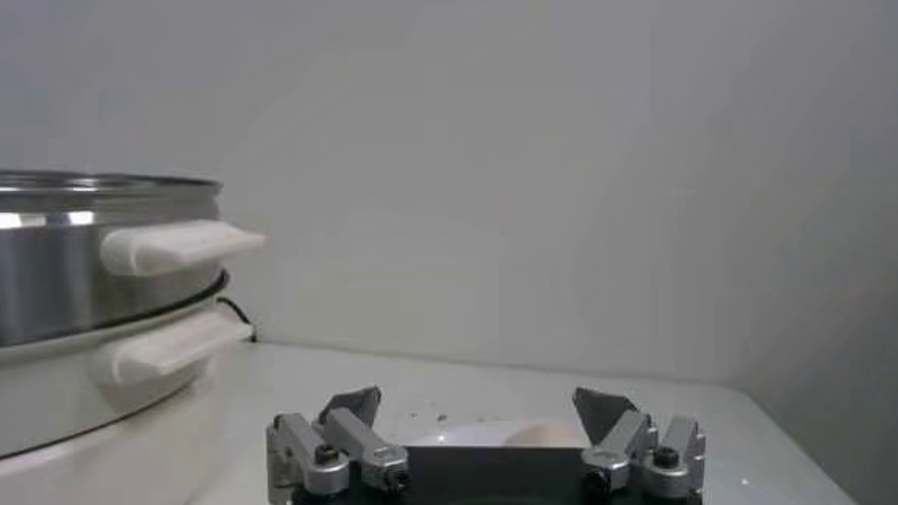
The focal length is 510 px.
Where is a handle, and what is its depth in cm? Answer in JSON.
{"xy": [155, 250], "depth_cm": 25.9}
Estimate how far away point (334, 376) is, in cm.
59.0
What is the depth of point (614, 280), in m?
0.591
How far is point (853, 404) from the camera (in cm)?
57.4
